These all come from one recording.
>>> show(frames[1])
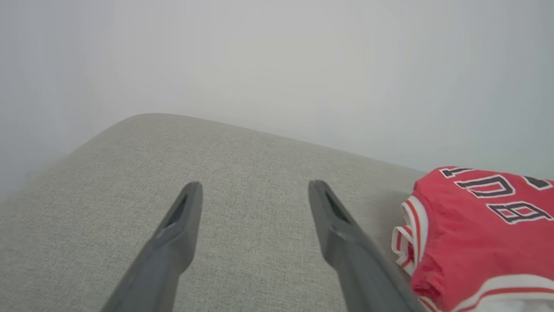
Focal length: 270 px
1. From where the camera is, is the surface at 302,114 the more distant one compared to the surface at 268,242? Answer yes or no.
Yes
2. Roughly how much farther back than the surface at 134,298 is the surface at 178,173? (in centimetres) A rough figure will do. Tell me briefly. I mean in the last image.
Depth difference is 27 cm.
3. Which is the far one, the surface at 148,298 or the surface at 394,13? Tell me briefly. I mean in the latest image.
The surface at 394,13 is further.
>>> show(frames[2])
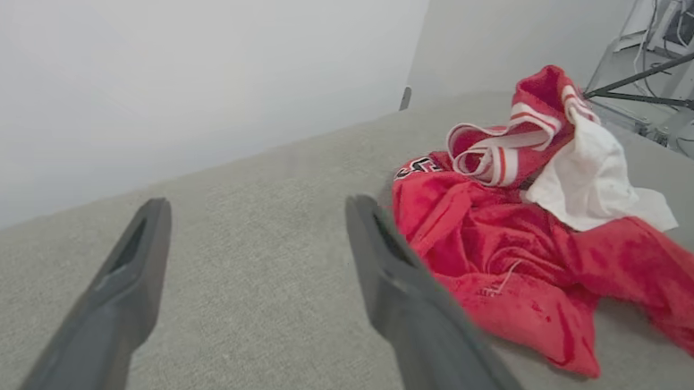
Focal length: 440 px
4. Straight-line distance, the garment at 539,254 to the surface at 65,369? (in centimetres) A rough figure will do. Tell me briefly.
That's roughly 33 cm.
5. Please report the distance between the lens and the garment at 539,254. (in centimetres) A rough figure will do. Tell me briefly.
Around 34 cm.
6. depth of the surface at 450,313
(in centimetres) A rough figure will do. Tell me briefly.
8 cm.
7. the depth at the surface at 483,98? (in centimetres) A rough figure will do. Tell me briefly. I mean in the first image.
60 cm from the camera.
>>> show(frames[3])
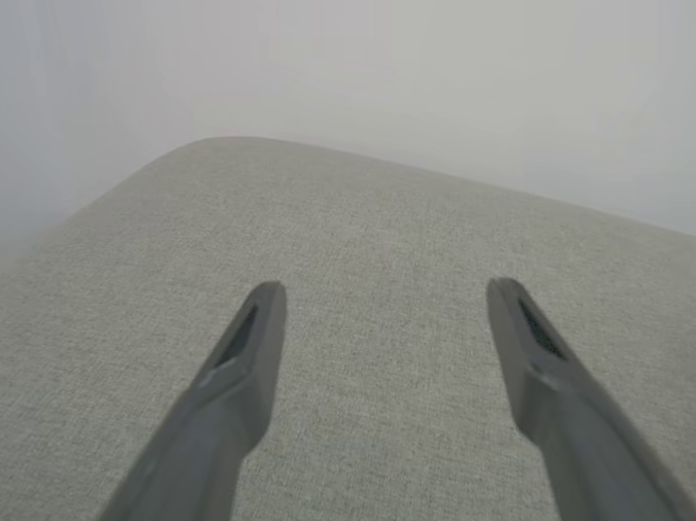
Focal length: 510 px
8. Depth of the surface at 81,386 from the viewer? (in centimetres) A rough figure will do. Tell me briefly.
Approximately 26 cm.
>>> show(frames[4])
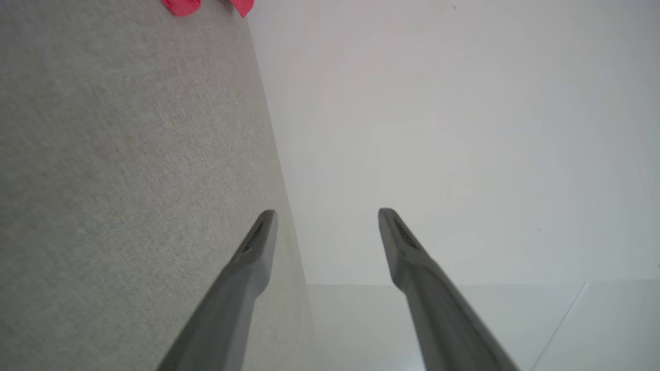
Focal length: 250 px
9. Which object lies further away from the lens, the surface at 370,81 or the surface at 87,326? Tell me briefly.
Probably the surface at 370,81.
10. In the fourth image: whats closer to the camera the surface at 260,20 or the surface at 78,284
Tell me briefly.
It looks like the surface at 78,284 is nearer.
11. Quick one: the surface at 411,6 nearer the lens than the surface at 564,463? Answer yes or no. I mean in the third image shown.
No
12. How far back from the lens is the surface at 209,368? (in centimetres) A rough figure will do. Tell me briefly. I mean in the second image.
Maybe 26 cm.
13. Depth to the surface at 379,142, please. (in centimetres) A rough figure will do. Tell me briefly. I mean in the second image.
51 cm.
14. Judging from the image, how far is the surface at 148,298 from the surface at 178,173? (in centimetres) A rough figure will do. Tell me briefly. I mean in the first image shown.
approx 29 cm
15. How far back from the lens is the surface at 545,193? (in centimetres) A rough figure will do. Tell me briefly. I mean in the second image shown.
The camera is 36 cm from the surface at 545,193.
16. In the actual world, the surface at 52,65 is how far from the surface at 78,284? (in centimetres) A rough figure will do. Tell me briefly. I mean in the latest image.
I'd say 10 cm.
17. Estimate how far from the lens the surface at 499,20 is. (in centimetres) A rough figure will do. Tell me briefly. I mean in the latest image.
Roughly 43 cm from the viewpoint.
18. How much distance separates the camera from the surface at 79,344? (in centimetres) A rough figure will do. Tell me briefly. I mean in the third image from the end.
The depth is 6 cm.
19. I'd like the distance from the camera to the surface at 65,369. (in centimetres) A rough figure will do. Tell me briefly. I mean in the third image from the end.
Looks like 6 cm.
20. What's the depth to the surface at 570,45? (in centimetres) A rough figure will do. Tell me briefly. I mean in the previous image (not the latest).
Close to 53 cm.
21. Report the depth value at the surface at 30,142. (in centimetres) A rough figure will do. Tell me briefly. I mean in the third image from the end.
Around 41 cm.
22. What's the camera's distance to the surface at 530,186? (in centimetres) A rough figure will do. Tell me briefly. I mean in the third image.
Maybe 64 cm.
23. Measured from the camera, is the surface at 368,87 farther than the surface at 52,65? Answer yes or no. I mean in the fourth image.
Yes
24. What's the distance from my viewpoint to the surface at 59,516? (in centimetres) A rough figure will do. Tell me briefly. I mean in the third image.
Its depth is about 21 cm.
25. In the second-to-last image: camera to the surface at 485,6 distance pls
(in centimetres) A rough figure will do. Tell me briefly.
The surface at 485,6 sits about 52 cm away.
